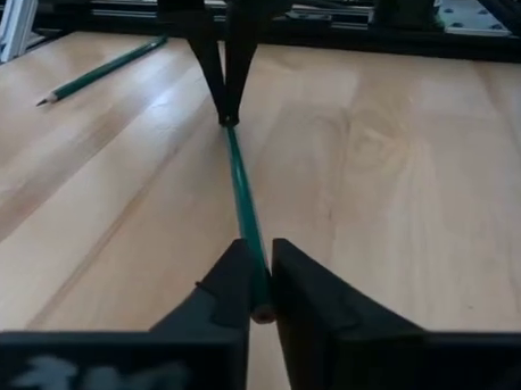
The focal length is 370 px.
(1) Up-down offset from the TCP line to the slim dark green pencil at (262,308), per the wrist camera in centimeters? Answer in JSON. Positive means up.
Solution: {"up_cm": -0.3}
